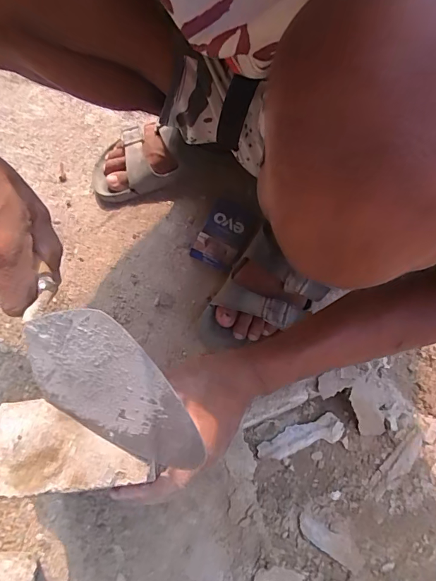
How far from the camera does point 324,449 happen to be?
21.38 inches

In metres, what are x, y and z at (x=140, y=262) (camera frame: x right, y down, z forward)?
(-0.107, -0.039, 0.563)

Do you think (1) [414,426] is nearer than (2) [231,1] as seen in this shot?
No

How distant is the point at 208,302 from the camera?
0.55 metres

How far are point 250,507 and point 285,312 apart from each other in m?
0.23

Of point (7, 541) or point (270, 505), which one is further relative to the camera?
point (270, 505)

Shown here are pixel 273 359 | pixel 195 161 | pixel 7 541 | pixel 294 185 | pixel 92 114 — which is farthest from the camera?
pixel 92 114

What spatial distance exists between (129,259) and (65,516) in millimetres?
316

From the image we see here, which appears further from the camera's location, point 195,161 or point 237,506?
point 195,161

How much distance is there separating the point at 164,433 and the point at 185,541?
252 mm

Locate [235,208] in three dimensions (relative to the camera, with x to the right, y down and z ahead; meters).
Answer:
(0.025, -0.120, 0.593)

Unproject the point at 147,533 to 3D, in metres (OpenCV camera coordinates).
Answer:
(-0.076, 0.262, 0.438)

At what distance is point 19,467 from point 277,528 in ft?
1.18

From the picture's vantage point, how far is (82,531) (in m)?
0.43

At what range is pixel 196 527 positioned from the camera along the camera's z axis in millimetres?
445

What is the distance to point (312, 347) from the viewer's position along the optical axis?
0.35 meters

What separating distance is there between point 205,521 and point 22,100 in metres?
0.68

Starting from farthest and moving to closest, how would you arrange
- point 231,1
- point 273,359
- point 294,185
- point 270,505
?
point 270,505, point 273,359, point 231,1, point 294,185

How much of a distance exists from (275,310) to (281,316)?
0.01 meters

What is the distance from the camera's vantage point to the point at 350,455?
0.54m

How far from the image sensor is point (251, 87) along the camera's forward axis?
35.8cm

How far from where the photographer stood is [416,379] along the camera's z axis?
581 millimetres

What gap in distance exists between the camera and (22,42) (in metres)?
0.31
